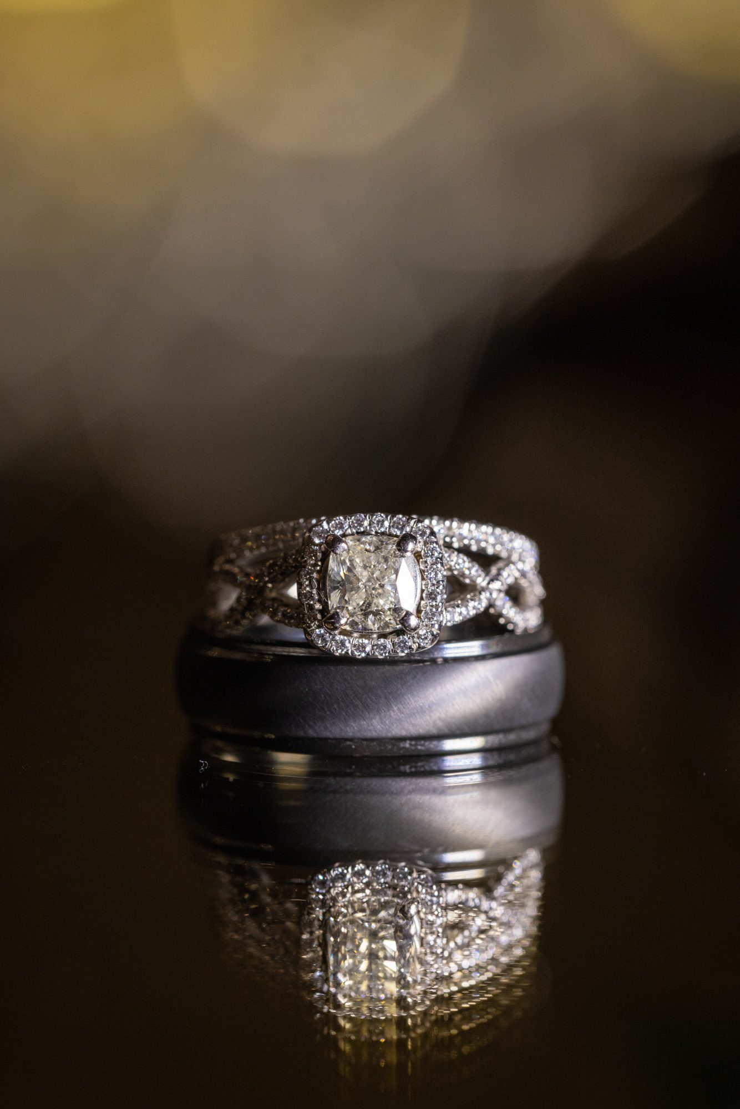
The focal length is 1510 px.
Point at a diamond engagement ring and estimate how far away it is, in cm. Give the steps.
Location: (373, 579)
Endpoints: (209, 582), (539, 579)
Size in pixels = √((539 − 209)² + (582 − 579)²) = 330 px
Real size ≈ 1.9 cm
Distance from the camera = focal length × real size ÷ size in pixels = 1510 × 1.9 ÷ 330 = 8.7 cm
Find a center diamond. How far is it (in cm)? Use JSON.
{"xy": [371, 583], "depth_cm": 8.8}
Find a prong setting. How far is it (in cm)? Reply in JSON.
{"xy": [369, 574], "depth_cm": 8.8}
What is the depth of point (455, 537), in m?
0.09
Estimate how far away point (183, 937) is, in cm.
6.7
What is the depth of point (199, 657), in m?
0.09
